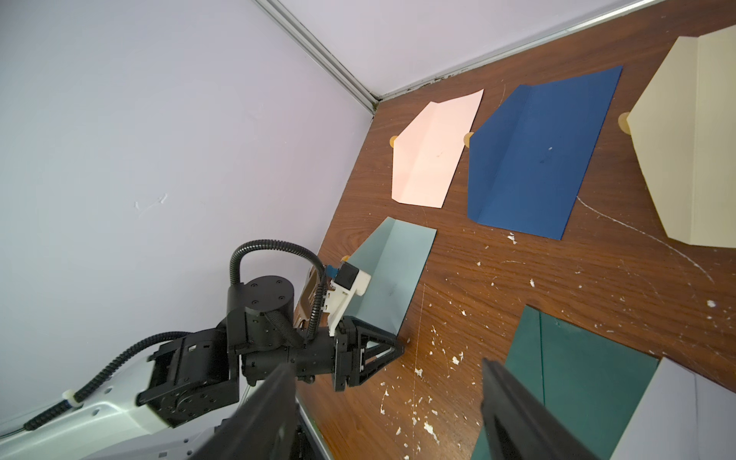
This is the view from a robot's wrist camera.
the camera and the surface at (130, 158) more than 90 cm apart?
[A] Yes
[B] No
[B] No
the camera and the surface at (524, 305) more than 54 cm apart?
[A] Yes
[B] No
[B] No
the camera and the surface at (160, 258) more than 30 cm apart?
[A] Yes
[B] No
[A] Yes
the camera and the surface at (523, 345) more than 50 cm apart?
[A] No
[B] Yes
[A] No
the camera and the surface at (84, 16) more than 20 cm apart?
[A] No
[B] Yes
[B] Yes
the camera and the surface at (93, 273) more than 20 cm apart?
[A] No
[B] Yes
[B] Yes
